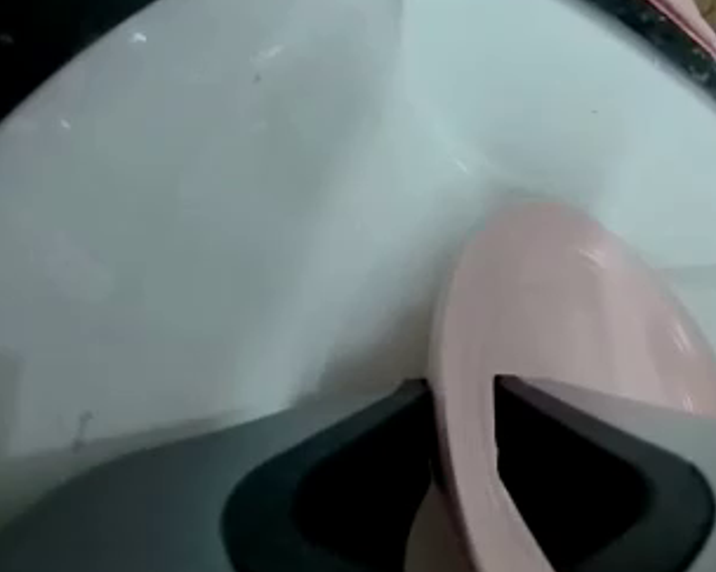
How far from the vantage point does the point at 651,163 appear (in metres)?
0.152

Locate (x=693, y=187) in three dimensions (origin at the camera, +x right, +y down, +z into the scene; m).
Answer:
(0.206, -0.052, 0.153)

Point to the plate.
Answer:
(575,321)

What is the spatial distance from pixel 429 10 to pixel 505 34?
0.038 meters

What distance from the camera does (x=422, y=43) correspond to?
0.474 ft

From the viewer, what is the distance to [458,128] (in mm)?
175

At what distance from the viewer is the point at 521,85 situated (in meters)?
0.145

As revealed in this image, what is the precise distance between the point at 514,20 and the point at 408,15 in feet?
0.167

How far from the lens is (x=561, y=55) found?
0.126 m

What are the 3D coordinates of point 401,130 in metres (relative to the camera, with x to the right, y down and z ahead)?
(0.020, -0.078, 0.169)

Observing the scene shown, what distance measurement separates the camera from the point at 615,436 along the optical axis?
0.061 meters

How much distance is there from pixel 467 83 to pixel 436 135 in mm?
34

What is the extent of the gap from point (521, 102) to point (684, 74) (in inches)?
3.50

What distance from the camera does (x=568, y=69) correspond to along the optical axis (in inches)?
5.12

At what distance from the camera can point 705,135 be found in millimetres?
125
